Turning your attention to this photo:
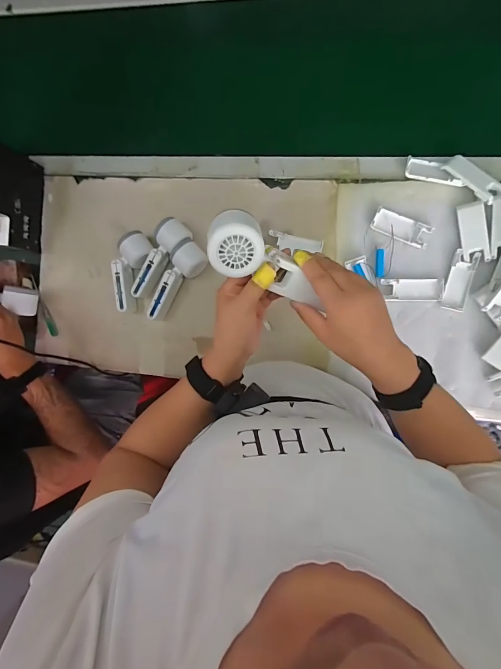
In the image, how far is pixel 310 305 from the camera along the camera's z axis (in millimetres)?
370

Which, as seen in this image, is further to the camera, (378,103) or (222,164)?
(378,103)

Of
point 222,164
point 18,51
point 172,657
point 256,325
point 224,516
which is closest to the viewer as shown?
point 172,657

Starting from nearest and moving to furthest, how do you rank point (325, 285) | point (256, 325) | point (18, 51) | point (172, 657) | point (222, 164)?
point (172, 657) → point (325, 285) → point (256, 325) → point (222, 164) → point (18, 51)

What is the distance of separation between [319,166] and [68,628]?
2.247 ft

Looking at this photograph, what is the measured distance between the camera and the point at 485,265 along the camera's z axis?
1.858 ft

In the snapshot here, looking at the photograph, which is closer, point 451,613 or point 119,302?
point 451,613

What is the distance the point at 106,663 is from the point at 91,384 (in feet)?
2.49

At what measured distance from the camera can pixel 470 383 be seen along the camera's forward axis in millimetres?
581

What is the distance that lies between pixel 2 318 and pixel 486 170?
870mm

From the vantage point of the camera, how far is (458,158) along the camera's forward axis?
0.56 meters

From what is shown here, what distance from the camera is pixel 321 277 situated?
1.130ft

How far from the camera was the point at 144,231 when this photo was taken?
0.67 metres

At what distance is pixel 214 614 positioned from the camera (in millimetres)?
187

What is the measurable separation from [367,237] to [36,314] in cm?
68.2

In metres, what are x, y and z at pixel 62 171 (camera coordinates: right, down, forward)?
(-0.391, -0.338, 0.688)

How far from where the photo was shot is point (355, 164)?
0.61 meters

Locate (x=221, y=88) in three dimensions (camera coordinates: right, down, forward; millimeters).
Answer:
(-74, -617, 835)

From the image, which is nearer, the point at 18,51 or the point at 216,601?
the point at 216,601

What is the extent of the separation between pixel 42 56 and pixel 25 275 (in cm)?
52.5

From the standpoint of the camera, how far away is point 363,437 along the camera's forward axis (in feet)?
0.97

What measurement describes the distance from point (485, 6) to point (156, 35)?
0.71m

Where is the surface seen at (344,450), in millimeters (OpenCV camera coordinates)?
(78, 97, 277)
